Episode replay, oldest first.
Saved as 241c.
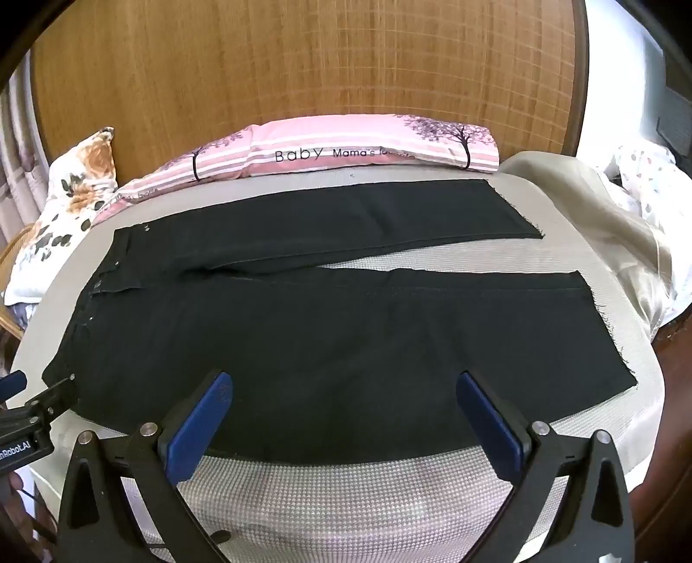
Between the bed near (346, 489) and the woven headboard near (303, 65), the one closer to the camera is the bed.
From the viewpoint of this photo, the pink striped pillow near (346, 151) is forty-six centimetres away.
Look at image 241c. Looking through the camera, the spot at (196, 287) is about twenty-eight centimetres away.
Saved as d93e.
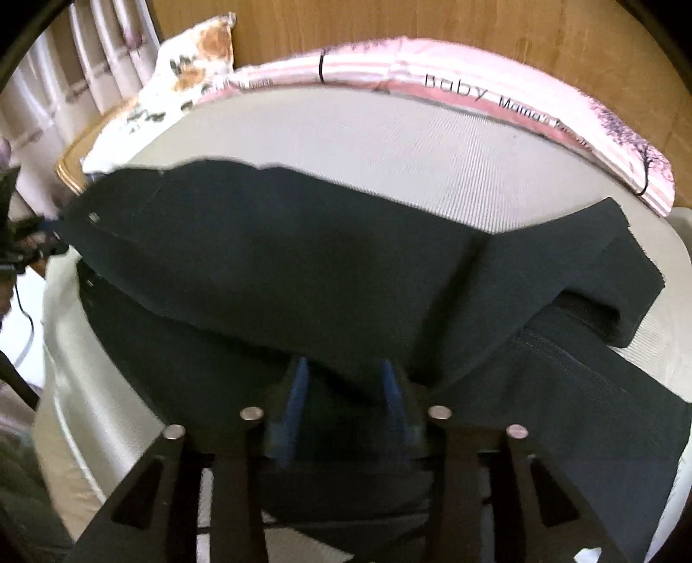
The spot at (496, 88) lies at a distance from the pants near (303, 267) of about thirty-seven centimetres.
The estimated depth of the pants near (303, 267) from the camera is eighteen centimetres.
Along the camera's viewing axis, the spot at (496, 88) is twenty-four centimetres out.
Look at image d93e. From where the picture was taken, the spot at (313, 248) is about nineteen centimetres away.
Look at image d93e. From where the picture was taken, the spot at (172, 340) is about seventeen centimetres away.
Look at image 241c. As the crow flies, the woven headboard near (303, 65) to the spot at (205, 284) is fifty-six centimetres.
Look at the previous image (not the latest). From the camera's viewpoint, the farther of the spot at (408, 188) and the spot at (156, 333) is the spot at (408, 188).
